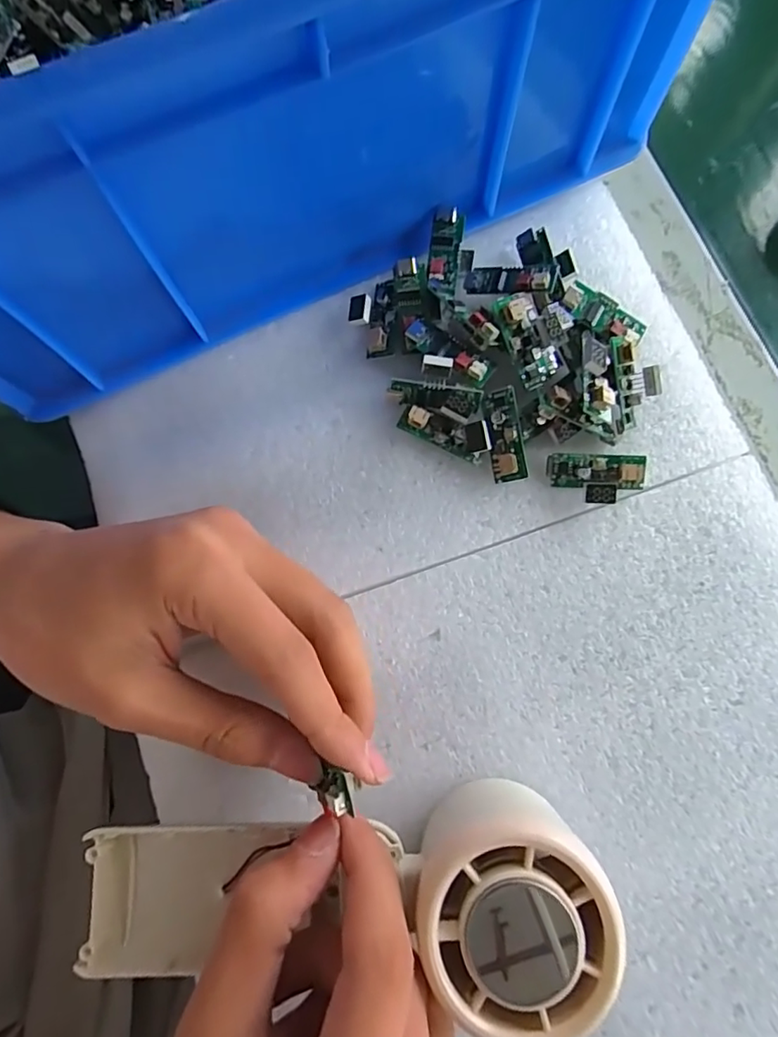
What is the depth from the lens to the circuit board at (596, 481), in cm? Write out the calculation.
Edges: (546, 474), (644, 478)
Actual size parallel to the image plane ≈ 4.0 cm
Apparent size = √((644 − 546)² + (478 − 474)²) = 98 px
Focal length ≈ 550 px
Distance from the camera = focal length × actual size / apparent size = 550 × 4.0 / 98 = 22.4 cm
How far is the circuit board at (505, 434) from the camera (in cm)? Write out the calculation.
Edges: (497, 389), (511, 481)
Actual size parallel to the image plane ≈ 3.9 cm
Apparent size = √((511 − 497)² + (481 − 389)²) = 93 px
Distance from the camera = focal length × actual size / apparent size = 550 × 3.9 / 93 = 23.1 cm
